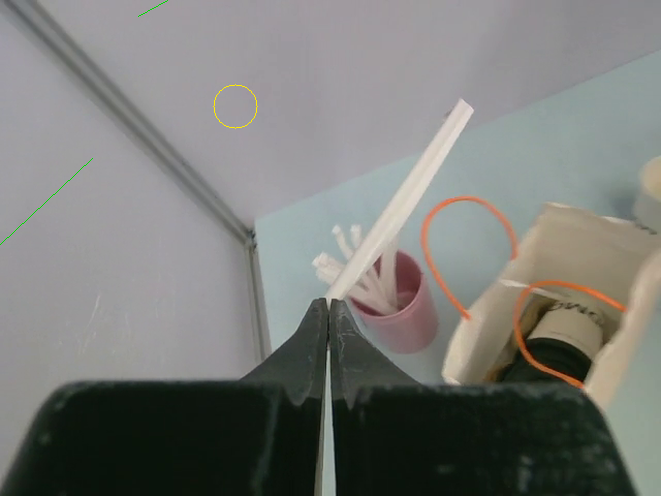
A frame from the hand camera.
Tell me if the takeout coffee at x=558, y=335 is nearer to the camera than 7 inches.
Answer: no
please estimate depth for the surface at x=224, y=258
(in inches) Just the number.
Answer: 31.5
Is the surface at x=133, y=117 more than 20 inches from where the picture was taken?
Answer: yes
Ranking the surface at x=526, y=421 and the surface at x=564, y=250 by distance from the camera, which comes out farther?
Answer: surface at x=564, y=250
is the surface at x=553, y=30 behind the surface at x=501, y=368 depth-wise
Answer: yes
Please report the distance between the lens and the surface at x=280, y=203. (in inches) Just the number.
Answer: 34.6
